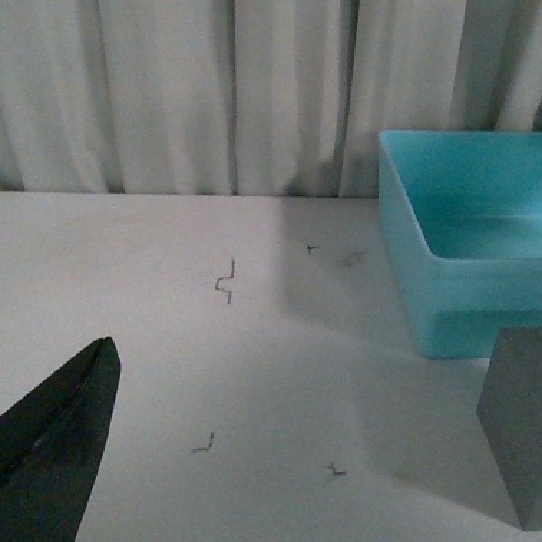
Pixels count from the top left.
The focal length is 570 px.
To reach the gray cube, the hand has to go right.
In the pointing direction, the distance still to close between the jaws and the gray cube is 14 cm.
